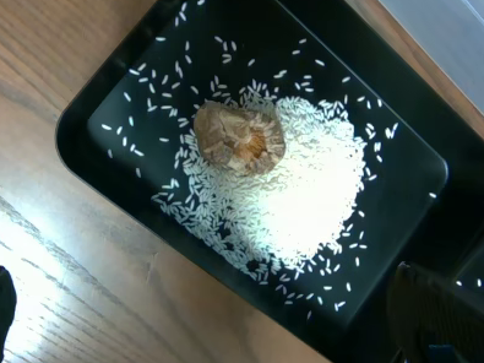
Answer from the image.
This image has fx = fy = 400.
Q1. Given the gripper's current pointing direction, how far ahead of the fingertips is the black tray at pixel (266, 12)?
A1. The black tray at pixel (266, 12): 8.8 in.

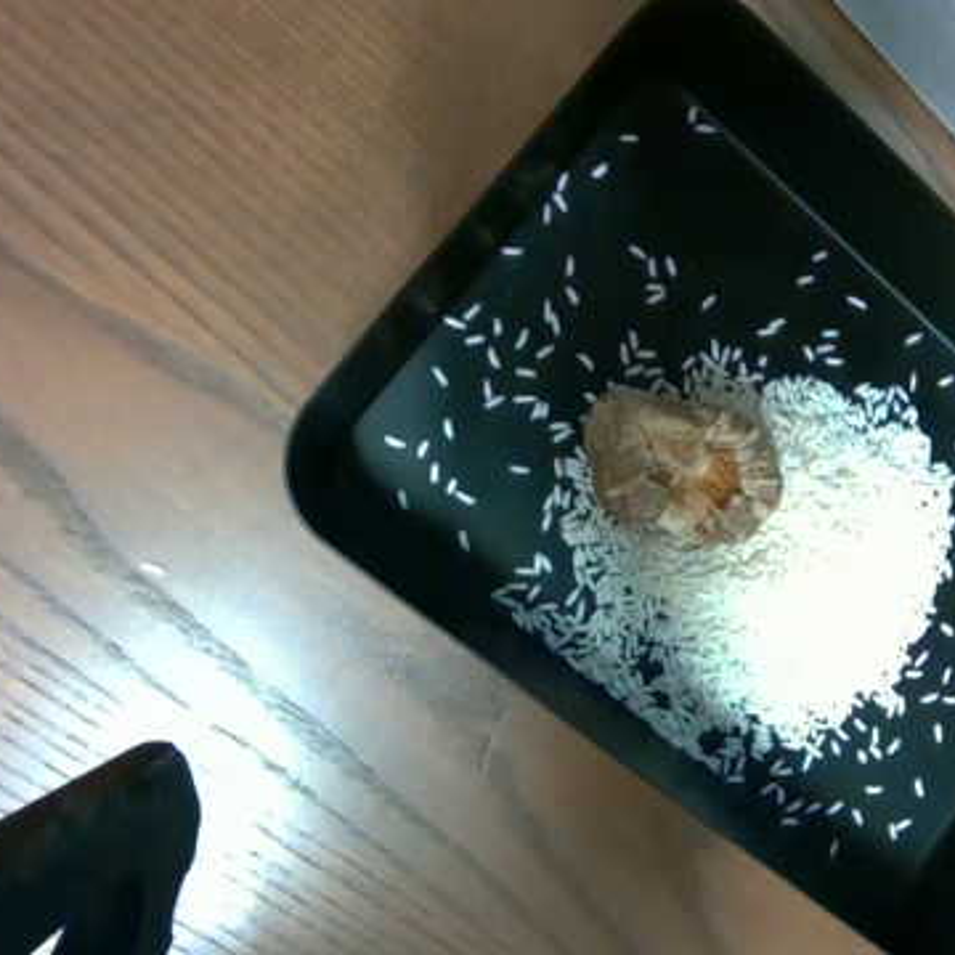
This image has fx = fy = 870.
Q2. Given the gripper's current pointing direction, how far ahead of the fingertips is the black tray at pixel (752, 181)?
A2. The black tray at pixel (752, 181): 8.9 in.

